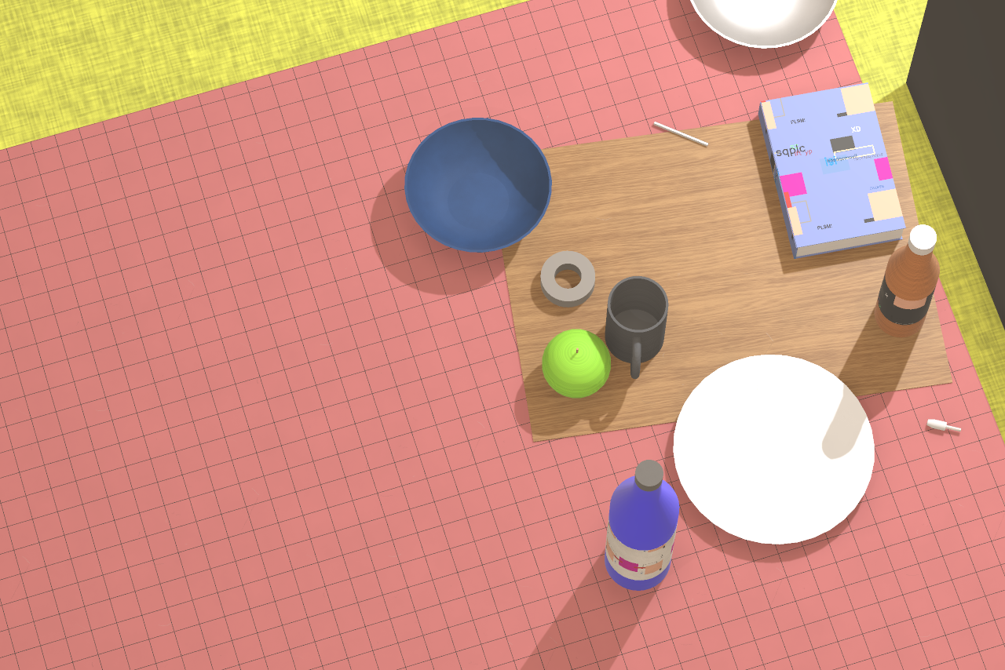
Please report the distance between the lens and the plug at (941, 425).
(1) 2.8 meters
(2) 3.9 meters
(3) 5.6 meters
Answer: 2
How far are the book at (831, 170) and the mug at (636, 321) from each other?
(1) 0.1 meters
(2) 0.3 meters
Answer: 2
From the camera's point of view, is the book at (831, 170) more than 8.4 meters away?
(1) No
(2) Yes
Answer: 1
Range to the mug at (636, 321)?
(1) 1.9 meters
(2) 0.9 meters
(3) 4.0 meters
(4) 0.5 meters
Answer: 3
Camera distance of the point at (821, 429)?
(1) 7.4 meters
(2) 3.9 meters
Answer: 2
